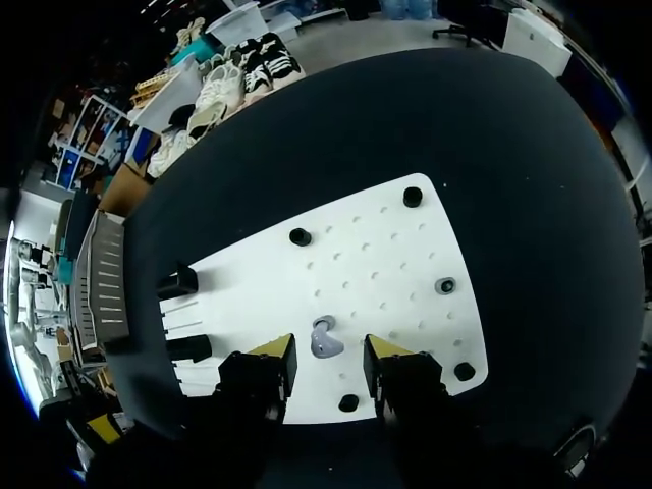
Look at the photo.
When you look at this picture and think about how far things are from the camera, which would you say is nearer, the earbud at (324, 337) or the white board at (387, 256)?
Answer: earbud
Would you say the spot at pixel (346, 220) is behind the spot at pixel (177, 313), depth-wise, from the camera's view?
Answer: no
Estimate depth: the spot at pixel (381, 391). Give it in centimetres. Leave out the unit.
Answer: 8.2
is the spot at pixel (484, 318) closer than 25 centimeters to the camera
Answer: yes
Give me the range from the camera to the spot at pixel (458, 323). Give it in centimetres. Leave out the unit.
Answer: 11.6
